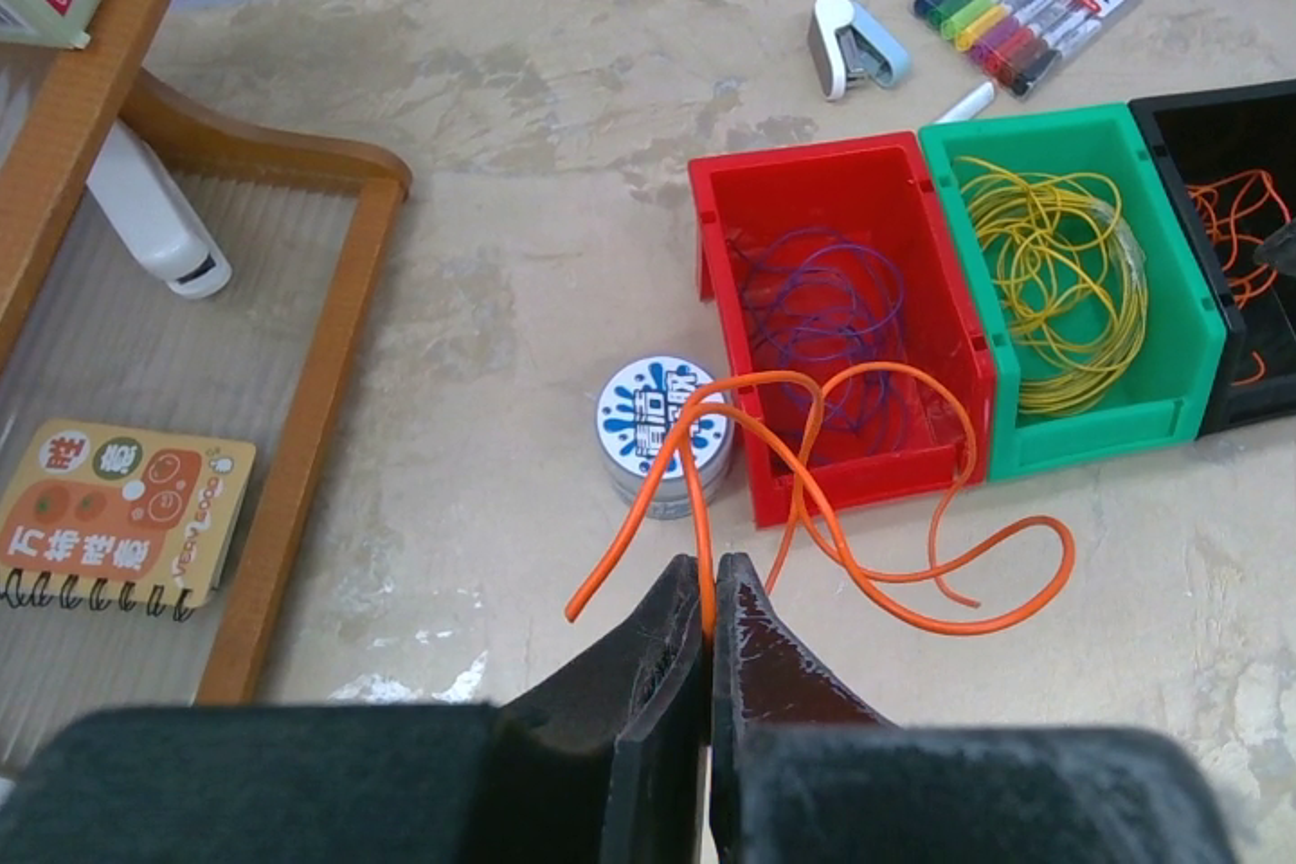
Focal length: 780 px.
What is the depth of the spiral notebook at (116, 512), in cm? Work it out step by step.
Actual size ≈ 8.5 cm
Opposite edges: (104, 609), (127, 429)
Apparent size = √((127 - 104)² + (609 - 429)²) = 181 px
Depth = focal length · actual size / apparent size = 780 · 8.5 / 181 = 36.6 cm
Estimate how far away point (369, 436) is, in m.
0.407
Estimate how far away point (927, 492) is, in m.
0.390
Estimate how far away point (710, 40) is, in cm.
50.4
